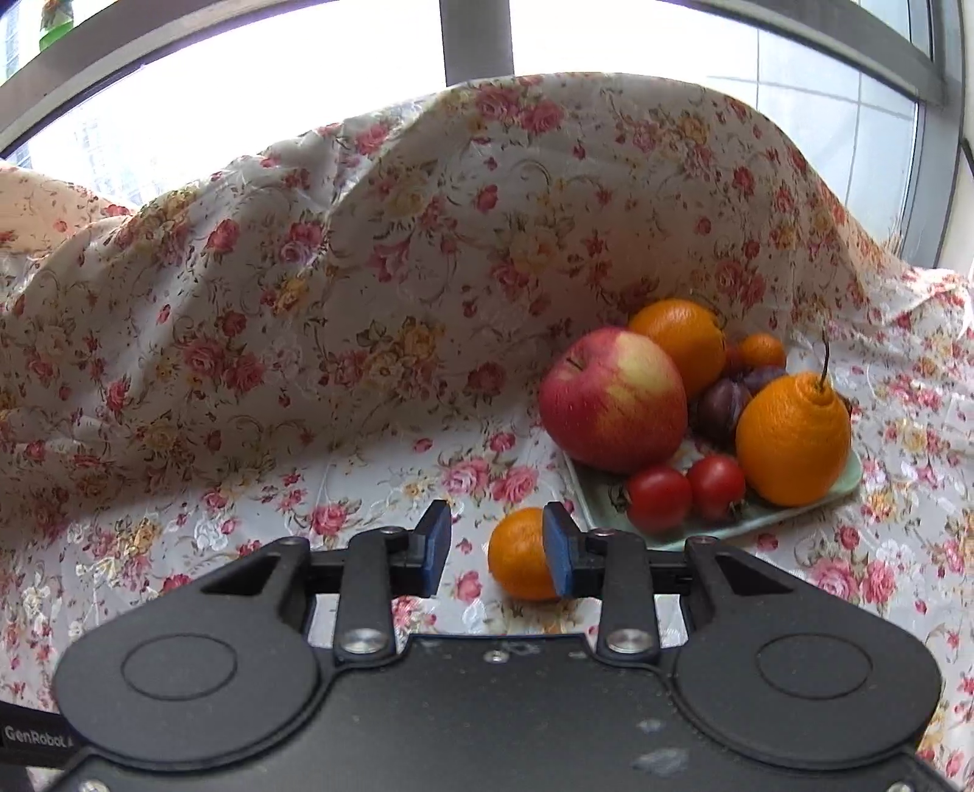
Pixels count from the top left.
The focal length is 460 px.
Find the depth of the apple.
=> 202 mm
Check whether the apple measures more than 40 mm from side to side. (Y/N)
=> Y
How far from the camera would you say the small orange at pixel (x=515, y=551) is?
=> 180 mm
